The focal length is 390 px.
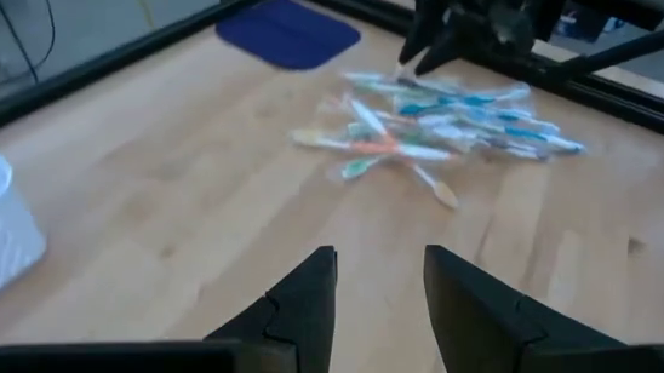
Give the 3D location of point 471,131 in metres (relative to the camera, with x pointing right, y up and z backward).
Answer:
(0.162, 0.064, -0.450)

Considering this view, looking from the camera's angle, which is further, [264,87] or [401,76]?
[401,76]

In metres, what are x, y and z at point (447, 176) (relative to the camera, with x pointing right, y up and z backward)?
(0.132, 0.012, -0.444)

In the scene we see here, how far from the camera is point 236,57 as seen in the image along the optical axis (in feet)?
1.844

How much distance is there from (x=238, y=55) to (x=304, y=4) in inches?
8.23

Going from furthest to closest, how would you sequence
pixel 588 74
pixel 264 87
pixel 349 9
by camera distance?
pixel 349 9
pixel 588 74
pixel 264 87

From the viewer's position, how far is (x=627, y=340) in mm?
329

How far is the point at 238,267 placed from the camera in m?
0.338

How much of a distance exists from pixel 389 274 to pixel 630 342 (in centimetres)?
21.6

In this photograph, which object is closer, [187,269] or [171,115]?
[187,269]

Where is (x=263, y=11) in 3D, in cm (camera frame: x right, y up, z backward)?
(-11.5, 29.5, -66.3)

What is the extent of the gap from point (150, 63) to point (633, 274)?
0.615 meters

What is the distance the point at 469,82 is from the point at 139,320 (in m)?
0.526

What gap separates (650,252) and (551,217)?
0.342ft

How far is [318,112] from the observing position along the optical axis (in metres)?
0.497

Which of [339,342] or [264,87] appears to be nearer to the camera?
[339,342]

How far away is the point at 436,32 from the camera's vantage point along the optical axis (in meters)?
0.452

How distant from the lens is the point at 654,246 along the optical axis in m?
0.407

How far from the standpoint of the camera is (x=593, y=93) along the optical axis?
57.5 centimetres

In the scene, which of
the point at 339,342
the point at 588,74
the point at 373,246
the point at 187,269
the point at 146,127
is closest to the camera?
the point at 339,342

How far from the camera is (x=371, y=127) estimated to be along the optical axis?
0.454 m

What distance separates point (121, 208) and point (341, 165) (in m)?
0.221

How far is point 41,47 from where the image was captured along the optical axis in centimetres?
198.0
